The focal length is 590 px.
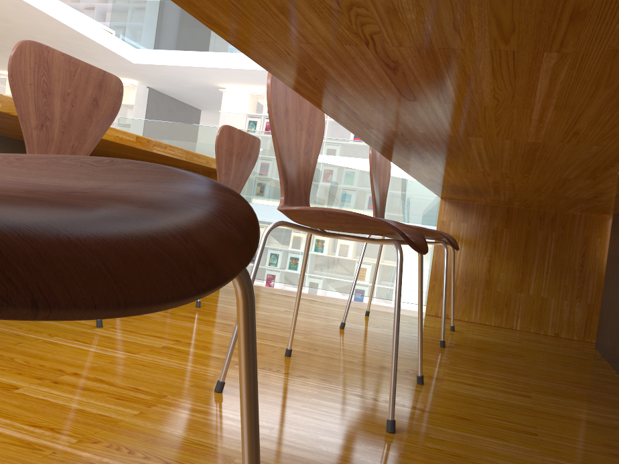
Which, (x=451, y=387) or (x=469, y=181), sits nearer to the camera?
(x=451, y=387)

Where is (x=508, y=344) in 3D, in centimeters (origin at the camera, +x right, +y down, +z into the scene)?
(77, 43, 228)

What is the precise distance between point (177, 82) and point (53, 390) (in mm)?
9285

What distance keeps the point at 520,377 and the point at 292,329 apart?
687 millimetres

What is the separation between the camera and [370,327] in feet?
7.43

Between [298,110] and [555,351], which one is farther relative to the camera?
[555,351]

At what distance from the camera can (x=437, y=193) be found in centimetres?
250

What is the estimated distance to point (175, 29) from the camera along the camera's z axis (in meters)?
8.73

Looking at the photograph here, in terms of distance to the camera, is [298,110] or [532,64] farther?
[298,110]

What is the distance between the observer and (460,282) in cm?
277

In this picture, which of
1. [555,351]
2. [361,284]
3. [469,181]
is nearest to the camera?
[469,181]

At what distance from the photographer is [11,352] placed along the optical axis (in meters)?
1.32

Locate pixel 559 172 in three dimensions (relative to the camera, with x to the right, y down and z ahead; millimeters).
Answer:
(570, -136, 1347)

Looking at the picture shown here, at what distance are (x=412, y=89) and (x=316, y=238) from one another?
2269 millimetres

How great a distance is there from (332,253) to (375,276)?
0.52 meters

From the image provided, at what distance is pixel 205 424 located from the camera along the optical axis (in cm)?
104

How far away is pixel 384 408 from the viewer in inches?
49.5

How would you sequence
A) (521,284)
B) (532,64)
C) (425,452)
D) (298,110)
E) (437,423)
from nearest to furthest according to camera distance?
(532,64) → (425,452) → (437,423) → (298,110) → (521,284)

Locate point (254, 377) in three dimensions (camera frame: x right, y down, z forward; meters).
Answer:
(-0.04, 0.09, 0.39)

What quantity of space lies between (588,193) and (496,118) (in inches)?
40.5

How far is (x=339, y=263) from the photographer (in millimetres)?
2978

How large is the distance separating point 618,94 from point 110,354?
3.92ft

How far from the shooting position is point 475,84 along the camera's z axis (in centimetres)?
68
